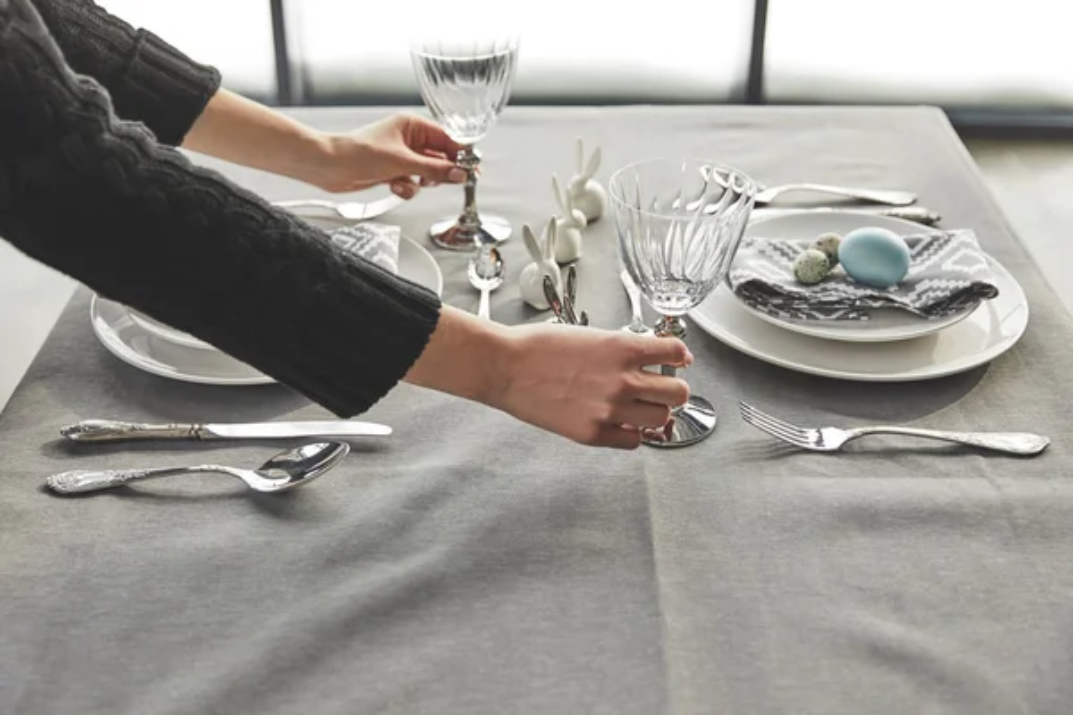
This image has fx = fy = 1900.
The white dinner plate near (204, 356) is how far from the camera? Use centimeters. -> Approximately 136.7 centimeters.
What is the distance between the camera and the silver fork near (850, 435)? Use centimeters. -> I'd say 128.6 centimeters.
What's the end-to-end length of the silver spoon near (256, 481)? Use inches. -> About 7.9 inches.
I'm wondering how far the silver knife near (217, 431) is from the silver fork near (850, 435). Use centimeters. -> That's roughly 42.7 centimeters.
